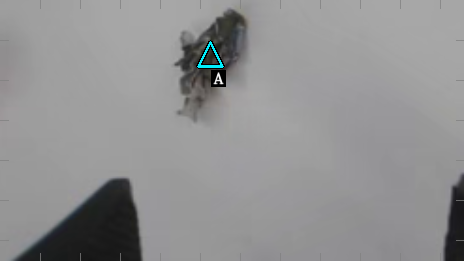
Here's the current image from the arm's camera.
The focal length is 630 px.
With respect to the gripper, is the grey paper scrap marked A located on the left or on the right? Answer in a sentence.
With the gripper as reference, the grey paper scrap marked A sits to the left.

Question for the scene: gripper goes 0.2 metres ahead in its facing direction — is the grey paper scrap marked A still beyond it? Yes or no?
No

